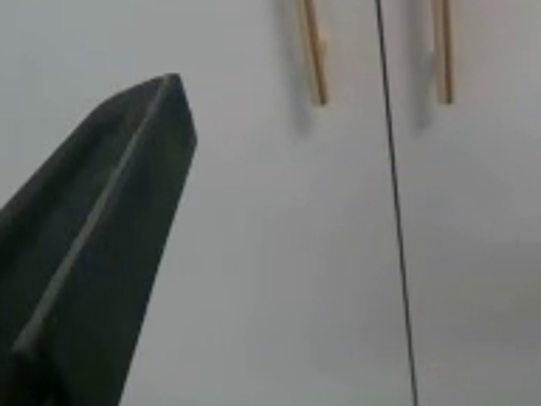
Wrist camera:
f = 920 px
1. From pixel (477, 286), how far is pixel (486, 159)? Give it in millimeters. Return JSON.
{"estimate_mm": 137}
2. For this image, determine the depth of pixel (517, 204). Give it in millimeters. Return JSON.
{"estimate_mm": 647}
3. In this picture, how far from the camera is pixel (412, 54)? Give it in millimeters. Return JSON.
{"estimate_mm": 566}
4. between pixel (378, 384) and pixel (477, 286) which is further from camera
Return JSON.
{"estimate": "pixel (378, 384)"}
